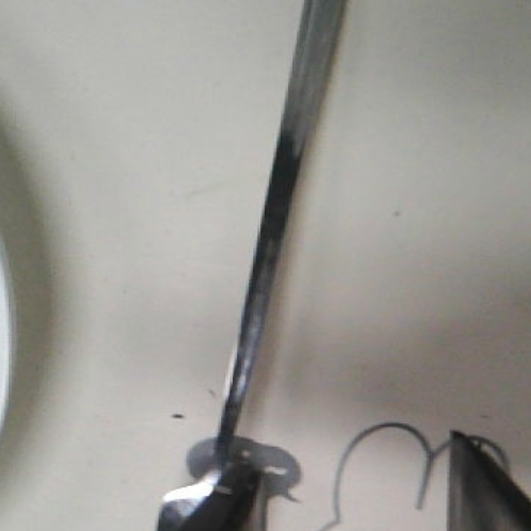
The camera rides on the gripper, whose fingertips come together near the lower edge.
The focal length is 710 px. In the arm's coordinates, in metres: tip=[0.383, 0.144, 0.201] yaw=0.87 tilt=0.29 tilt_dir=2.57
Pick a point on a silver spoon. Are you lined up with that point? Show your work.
Silver spoon: at (304, 80)
Going straight down, the gripper lands at: (373, 416)
Error right in the picture: about -0.016 m
Error up in the picture: about 0.087 m
Picture right, in the arm's axes = (cos(yaw), sin(yaw)) = (cos(0.87), sin(0.87)) = (0.645, 0.764)
Picture up, in the arm's axes = (-sin(yaw), cos(yaw)) = (-0.764, 0.645)
Move = error right * picture right + error up * picture up = -0.016 * (0.645, 0.764) + 0.087 * (-0.764, 0.645) = (-0.077, 0.044) m
Goal = tip + move = (0.383, 0.144) + (-0.077, 0.044) = (0.306, 0.188) m
Distance to move = sqrt((-0.077)^2 + 0.044^2) = 0.089 m
Lined up (within 0.02 m)? 0.089 >= 0.02, so no
